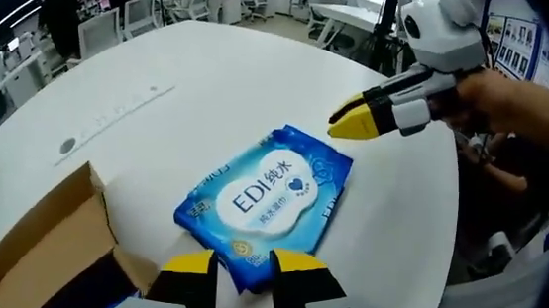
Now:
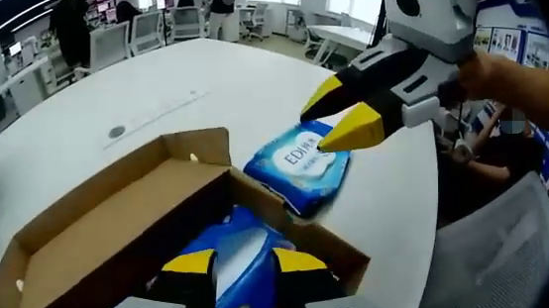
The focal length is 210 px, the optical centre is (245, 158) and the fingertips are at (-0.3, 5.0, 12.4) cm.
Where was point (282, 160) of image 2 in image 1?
[229, 206]
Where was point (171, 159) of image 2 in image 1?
[92, 199]
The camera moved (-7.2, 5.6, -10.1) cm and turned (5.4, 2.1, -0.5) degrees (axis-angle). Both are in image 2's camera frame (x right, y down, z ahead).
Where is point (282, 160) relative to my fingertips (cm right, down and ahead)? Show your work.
Match in image 1: (229, 206)
Lens distortion: small
Without the rotation = (229, 206) rotated by (-5.4, -2.1, 0.5) degrees = (220, 227)
Disparity in y = 227 - 160 = 67 px
Pixels from centre = 227 - 158 = 69 px
Depth = (focal length × move down - pixels from centre × move ahead) / disparity = (210 × 5.6 - 69 × (-10.1)) / 67 = (1176 - (-696.9)) / 67 = 1872.9 / 67 = 28.0 cm
Right of the camera ≈ 5.1 cm
Down from the camera ≈ 0.4 cm
From the fingertips = (right, down, depth) - fingertips = (5.1, 0.4, 28.0) - (-0.3, 5.0, 12.4) = (5.4, -4.6, 15.6) cm
Between the fingers? no
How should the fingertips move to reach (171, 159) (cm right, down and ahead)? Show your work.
Match in image 1: (92, 199)
Lens distortion: too large to triangulate
Depth ≈ 30.0 cm
Right of the camera ≈ -11.0 cm
Down from the camera ≈ 0.3 cm
From the fingertips = (right, down, depth) - fingertips = (-11.0, 0.3, 30.0) - (-0.3, 5.0, 12.4) = (-10.7, -4.7, 17.6) cm
Between the fingers? no
